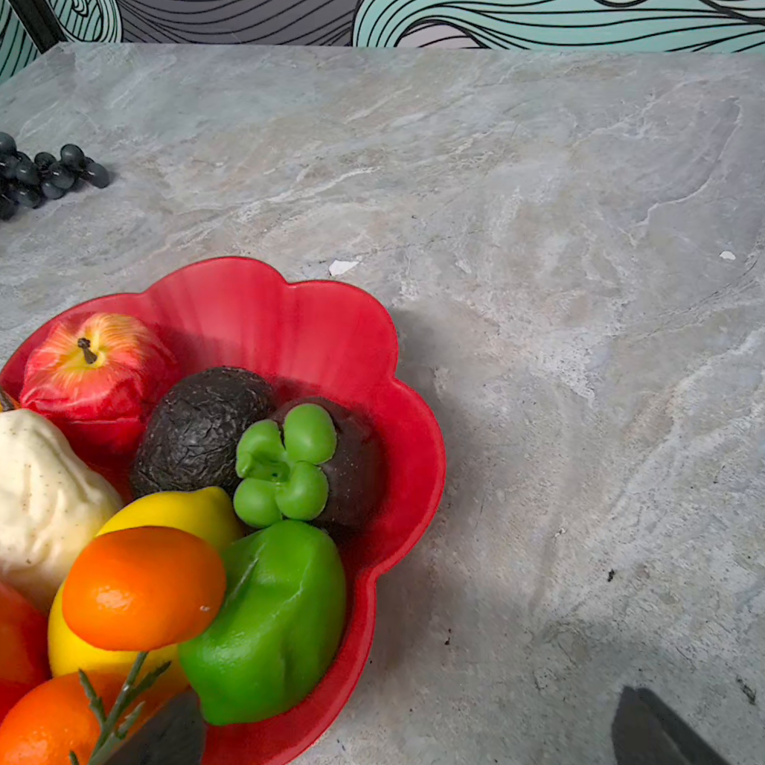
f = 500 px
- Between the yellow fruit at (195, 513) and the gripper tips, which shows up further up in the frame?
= the yellow fruit at (195, 513)
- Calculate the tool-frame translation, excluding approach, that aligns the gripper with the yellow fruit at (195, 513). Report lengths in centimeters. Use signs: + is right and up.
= (-8.2, -3.0)
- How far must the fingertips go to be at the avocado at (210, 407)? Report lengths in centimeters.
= 16.5
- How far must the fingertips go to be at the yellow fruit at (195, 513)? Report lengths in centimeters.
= 13.6
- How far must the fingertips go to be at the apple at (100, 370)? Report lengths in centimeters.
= 20.6
